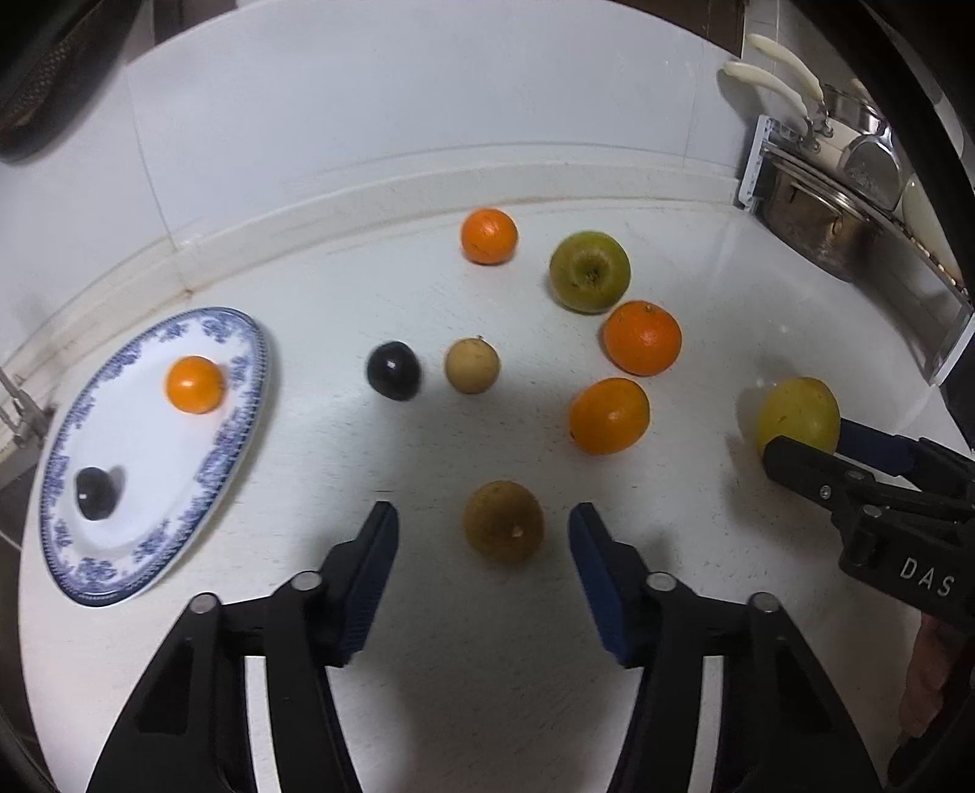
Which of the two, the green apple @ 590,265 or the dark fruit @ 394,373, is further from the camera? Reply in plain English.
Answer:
The green apple sits farther back.
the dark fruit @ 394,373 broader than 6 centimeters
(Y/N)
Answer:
N.
